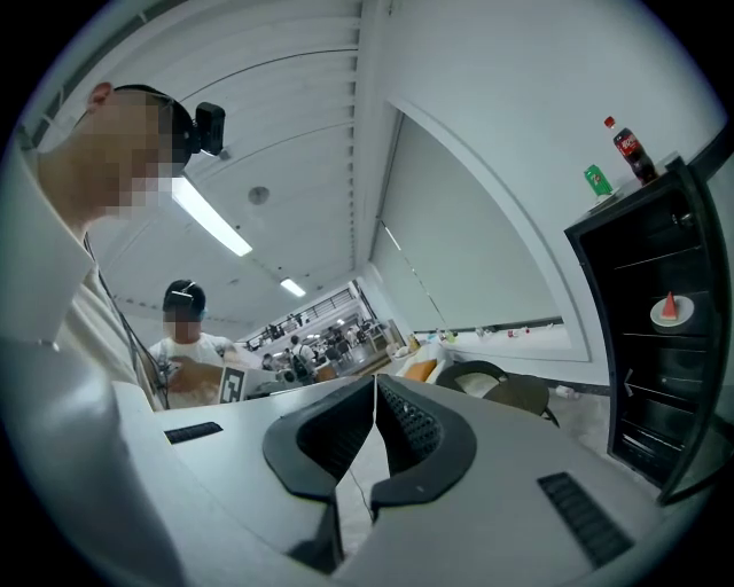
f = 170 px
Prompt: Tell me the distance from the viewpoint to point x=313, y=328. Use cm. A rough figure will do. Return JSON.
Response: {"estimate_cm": 493}

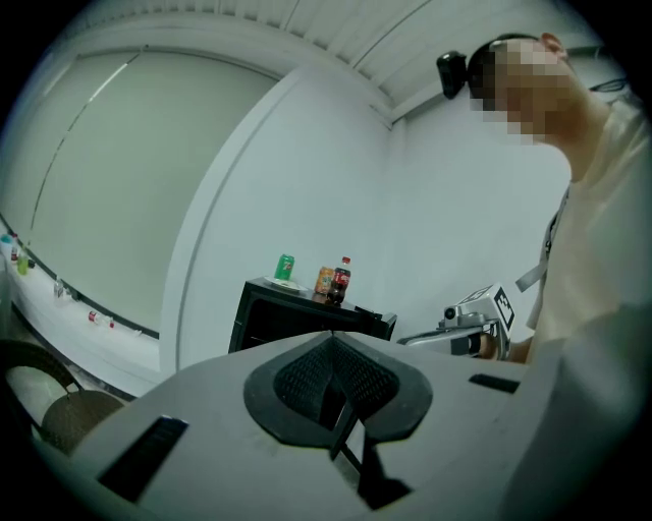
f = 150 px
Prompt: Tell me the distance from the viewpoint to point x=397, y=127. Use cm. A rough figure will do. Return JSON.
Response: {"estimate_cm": 108}

